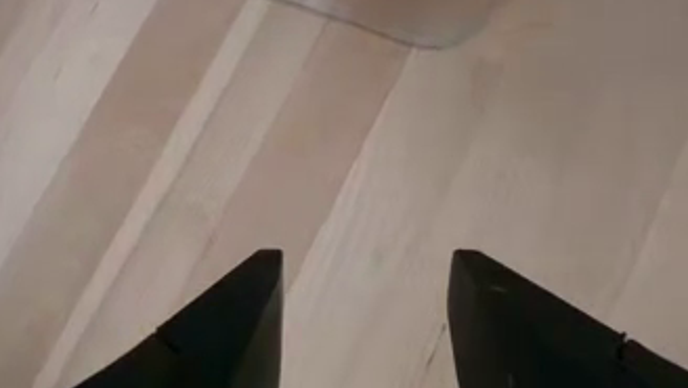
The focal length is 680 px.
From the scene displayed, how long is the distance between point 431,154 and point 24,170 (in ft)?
0.717

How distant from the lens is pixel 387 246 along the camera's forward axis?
0.336 m

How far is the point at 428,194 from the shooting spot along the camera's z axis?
0.340 meters

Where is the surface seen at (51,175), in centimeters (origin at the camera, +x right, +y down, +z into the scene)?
(-15.9, -1.0, 35.9)

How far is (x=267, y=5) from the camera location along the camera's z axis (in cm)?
36.8

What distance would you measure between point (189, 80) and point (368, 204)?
0.118 meters

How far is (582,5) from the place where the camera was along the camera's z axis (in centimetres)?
35.4

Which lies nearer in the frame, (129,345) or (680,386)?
(680,386)

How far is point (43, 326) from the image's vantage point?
1.124 ft

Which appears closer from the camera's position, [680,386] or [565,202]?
[680,386]

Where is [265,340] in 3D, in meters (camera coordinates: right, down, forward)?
(-0.010, 0.018, 0.084)

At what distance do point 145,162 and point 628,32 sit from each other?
0.846 ft

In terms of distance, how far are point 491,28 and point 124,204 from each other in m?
0.213

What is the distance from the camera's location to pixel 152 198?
351mm

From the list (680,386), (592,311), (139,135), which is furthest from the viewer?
(139,135)

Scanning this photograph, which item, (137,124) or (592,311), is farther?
(137,124)

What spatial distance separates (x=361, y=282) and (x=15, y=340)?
0.593 feet

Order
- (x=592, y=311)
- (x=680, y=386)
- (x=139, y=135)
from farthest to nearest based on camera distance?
(x=139, y=135)
(x=592, y=311)
(x=680, y=386)

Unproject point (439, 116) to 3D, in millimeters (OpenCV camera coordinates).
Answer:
(48, -40, 348)

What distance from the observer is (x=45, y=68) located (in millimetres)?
372

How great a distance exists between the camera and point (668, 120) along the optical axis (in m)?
0.338

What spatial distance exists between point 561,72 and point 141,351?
316 mm

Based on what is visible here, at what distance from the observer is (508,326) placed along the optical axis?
0.272ft
